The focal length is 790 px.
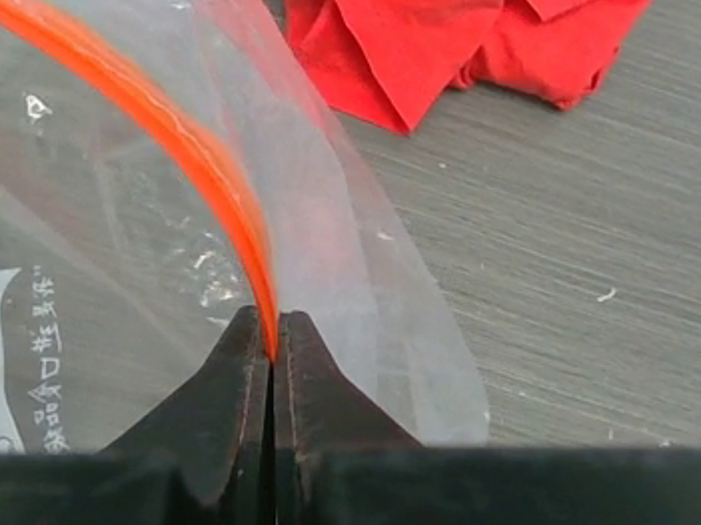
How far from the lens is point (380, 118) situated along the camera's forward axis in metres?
0.402

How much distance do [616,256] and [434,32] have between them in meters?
0.144

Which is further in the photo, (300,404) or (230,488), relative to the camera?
(300,404)

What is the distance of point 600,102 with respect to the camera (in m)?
0.445

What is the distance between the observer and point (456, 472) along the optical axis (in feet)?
0.115

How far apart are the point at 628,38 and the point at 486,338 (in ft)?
0.724

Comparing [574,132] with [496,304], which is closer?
[496,304]

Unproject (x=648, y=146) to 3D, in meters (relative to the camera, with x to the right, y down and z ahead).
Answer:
(0.162, -0.063, 0.440)

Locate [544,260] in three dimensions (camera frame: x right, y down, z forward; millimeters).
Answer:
(94, -1, 394)

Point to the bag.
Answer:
[32, 172]

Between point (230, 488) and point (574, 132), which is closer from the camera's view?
point (230, 488)

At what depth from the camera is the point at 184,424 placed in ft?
0.295

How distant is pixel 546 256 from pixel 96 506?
37.7cm

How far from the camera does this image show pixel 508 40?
39.5 cm

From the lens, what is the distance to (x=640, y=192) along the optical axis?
426mm

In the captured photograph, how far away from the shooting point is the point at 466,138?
1.357ft

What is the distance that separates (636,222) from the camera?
41.7 centimetres

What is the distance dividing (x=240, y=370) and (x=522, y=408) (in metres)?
0.270
